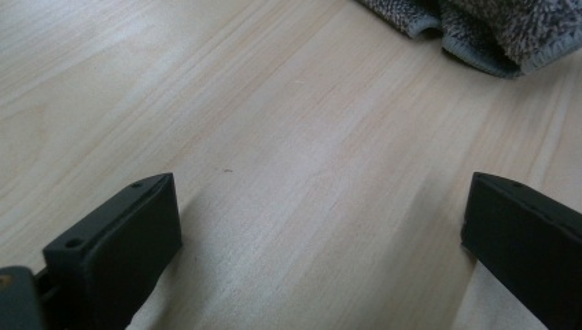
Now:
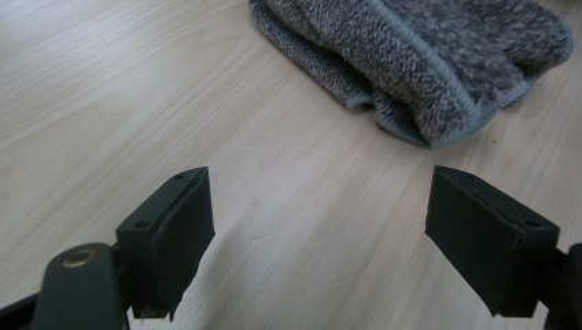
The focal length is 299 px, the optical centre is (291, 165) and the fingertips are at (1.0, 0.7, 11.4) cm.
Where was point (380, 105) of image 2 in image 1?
[452, 27]
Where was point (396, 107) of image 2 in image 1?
[471, 29]
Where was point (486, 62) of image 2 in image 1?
out of view
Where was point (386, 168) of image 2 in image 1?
[459, 99]
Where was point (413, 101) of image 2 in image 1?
[500, 12]
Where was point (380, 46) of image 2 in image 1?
out of view
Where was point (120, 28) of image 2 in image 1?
out of view
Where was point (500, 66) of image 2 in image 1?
out of view
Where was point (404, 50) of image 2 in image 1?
out of view
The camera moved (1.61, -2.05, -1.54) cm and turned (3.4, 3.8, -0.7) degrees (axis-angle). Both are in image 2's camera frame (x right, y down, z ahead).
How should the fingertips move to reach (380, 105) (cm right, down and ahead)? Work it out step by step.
Same point in image 1: (452, 27)
Lens distortion: small
With the camera's turn undone = (452, 27) rotated by (-3.4, -3.8, 0.7) degrees = (425, 54)
Parallax in y = 54 - 105 = -51 px
Pixels from centre = 54 - 165 = -111 px
Depth = (focal length * move down - pixels from centre * move ahead) / parallax = (299 * (-2.05) - (-111) * (-1.54)) / (-51) = (-612.95 - 170.94) / (-51) = -783.89 / (-51) = 15.4 cm
Right of the camera = (x - centre x) * depth / focal length = (380 - 291) * 15.4 / 299 = 4.6 cm
Down from the camera = (y - centre y) * depth / focal length = (105 - 165) * 15.4 / 299 = -3.1 cm
Offset = (right, down, depth) - fingertips = (4.6, -3.1, 15.4) - (1.0, 0.7, 11.4) = (3.6, -3.8, 4.0) cm
Between the fingers? no
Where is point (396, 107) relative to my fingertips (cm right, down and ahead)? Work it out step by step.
Same point in image 1: (471, 29)
Lens distortion: small
With the camera's turn undone = (471, 29) rotated by (-3.4, -3.8, 0.7) degrees = (443, 56)
Parallax in y = 56 - 107 = -51 px
Pixels from centre = 56 - 165 = -109 px
Depth = (focal length * move down - pixels from centre * move ahead) / parallax = (299 * (-2.05) - (-109) * (-1.54)) / (-51) = (-612.95 - 167.86) / (-51) = -780.81 / (-51) = 15.3 cm
Right of the camera = (x - centre x) * depth / focal length = (396 - 291) * 15.3 / 299 = 5.4 cm
Down from the camera = (y - centre y) * depth / focal length = (107 - 165) * 15.3 / 299 = -3.0 cm
Offset = (right, down, depth) - fingertips = (5.4, -3.0, 15.3) - (1.0, 0.7, 11.4) = (4.4, -3.7, 3.9) cm
Between the fingers? no
